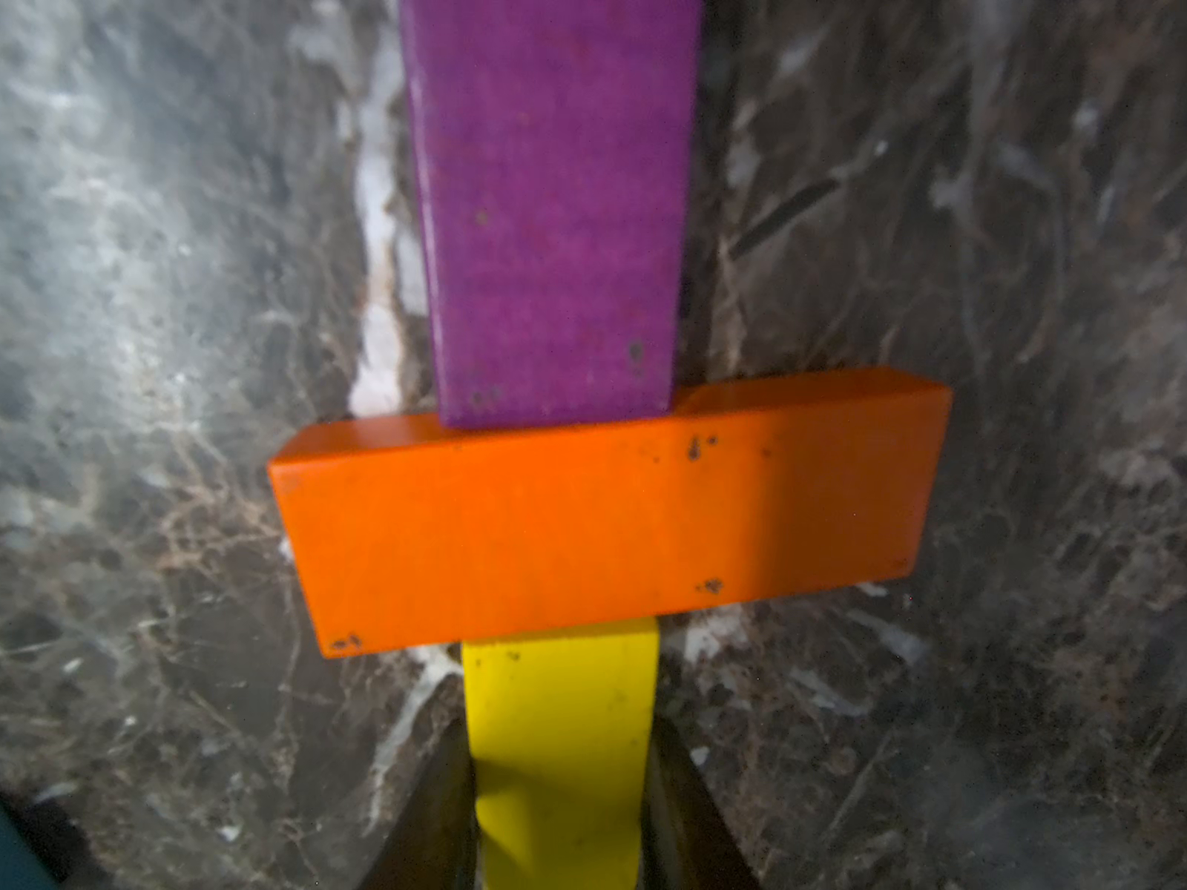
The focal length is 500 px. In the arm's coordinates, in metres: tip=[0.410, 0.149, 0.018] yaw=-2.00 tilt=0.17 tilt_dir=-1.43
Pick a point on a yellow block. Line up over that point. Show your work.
Yellow block: pixel (559, 708)
Going straight down, the gripper lands at: (554, 742)
Gap right in the picture ≈ -0.001 m
Gap up in the picture ≈ 0.019 m
Picture right, in the arm's axes = (cos(yaw), sin(yaw)) = (cos(-2.00), sin(-2.00)) = (-0.416, -0.909)
Picture up, in the arm's axes = (-sin(yaw), cos(yaw)) = (0.909, -0.416)
Move = gap right · picture right + gap up · picture up = -0.001 · (-0.416, -0.909) + 0.019 · (0.909, -0.416) = (0.018, -0.007) m
Target = tip + move = (0.410, 0.149) + (0.018, -0.007) = (0.428, 0.142) m
Distance to move = √(0.018² + (-0.007)²) = 0.019 m
Already lined up (within 0.02 m)? 0.019 < 0.02, so yes
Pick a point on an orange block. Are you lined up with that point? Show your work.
Orange block: pixel (608, 508)
Going straight down, the gripper lands at: (554, 742)
Gap right in the picture ≈ 0.005 m
Gap up in the picture ≈ 0.052 m
Picture right, in the arm's axes = (cos(yaw), sin(yaw)) = (cos(-2.00), sin(-2.00)) = (-0.416, -0.909)
Picture up, in the arm's axes = (-sin(yaw), cos(yaw)) = (0.909, -0.416)
Move = gap right · picture right + gap up · picture up = 0.005 · (-0.416, -0.909) + 0.052 · (0.909, -0.416) = (0.045, -0.026) m
Target = tip + move = (0.410, 0.149) + (0.045, -0.026) = (0.455, 0.123) m
Distance to move = √(0.045² + (-0.026)²) = 0.052 m
Lined up (within 0.02 m)? 0.052 ≥ 0.02, so no
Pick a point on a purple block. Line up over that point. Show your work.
Purple block: pixel (550, 216)
Going straight down, the gripper lands at: (554, 742)
Gap right in the picture ≈ -0.003 m
Gap up in the picture ≈ 0.084 m
Picture right, in the arm's axes = (cos(yaw), sin(yaw)) = (cos(-2.00), sin(-2.00)) = (-0.416, -0.909)
Picture up, in the arm's axes = (-sin(yaw), cos(yaw)) = (0.909, -0.416)
Move = gap right · picture right + gap up · picture up = -0.003 · (-0.416, -0.909) + 0.084 · (0.909, -0.416) = (0.078, -0.032) m
Target = tip + move = (0.410, 0.149) + (0.078, -0.032) = (0.488, 0.117) m
Distance to move = √(0.078² + (-0.032)²) = 0.084 m
Already lined up (within 0.02 m)? 0.084 ≥ 0.02, so no
